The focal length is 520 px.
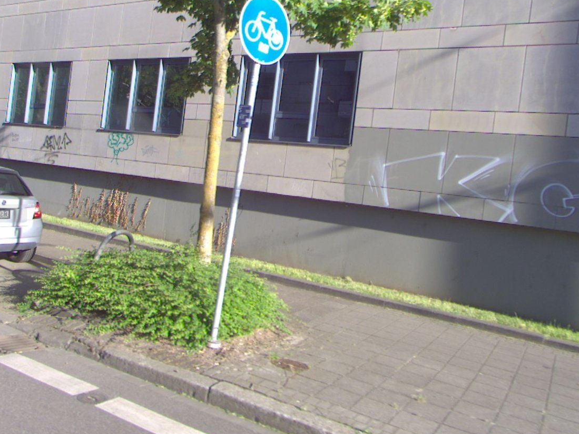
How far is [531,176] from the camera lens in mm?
7903

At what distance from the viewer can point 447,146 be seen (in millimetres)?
8439

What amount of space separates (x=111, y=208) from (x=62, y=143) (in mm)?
2310

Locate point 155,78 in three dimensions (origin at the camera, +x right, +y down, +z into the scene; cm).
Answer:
(-367, -364, 1387)

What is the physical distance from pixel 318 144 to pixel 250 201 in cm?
186

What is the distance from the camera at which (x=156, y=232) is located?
37.9 ft

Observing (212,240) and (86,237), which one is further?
(86,237)

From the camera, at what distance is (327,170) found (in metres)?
9.42

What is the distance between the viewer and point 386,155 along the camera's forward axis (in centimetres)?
892

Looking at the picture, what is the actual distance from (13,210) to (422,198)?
20.7 feet

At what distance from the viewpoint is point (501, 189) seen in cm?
808

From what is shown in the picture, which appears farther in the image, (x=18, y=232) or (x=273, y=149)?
(x=273, y=149)

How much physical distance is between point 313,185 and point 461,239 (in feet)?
8.78

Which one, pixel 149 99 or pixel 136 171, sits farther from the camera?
pixel 149 99

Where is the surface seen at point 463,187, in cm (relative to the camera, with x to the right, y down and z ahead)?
(273, -45, 834)

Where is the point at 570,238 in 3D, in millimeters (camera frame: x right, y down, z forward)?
(4047, 291, 7804)

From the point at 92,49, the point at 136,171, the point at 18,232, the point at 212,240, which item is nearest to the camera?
the point at 212,240

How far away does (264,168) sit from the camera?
10.0 m

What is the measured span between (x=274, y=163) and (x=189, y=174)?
2.09 m

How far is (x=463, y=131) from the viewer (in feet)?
27.3

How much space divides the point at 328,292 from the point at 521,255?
117 inches

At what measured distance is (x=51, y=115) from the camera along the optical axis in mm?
13354

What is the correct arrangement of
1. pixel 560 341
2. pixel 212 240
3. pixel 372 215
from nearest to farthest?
pixel 212 240
pixel 560 341
pixel 372 215
